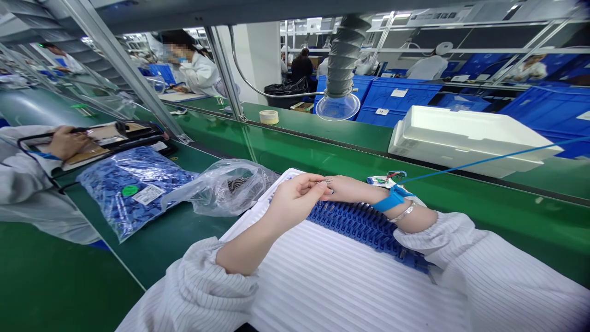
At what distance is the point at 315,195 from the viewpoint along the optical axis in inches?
7.43

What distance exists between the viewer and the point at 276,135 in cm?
88.7

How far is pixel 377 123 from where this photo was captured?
163.2cm

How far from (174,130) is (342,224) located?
744 mm

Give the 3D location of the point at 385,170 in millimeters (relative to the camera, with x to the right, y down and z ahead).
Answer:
(464, 14, 692)

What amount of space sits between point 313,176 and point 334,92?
46.7cm

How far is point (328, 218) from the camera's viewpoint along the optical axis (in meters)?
0.31

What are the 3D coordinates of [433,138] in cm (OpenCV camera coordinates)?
(47.2, -12.6, 46.6)

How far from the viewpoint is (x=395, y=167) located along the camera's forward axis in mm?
668

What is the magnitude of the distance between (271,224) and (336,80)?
0.53 metres

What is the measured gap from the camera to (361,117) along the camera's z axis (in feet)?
5.43

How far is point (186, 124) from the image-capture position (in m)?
1.04

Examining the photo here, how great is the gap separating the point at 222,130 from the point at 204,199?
1702 millimetres

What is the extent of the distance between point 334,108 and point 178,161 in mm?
721

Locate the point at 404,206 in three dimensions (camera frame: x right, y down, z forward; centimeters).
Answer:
(16.9, 7.5, 20.9)

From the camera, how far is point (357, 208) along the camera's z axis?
0.32 m

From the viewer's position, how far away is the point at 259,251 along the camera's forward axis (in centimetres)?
18.1
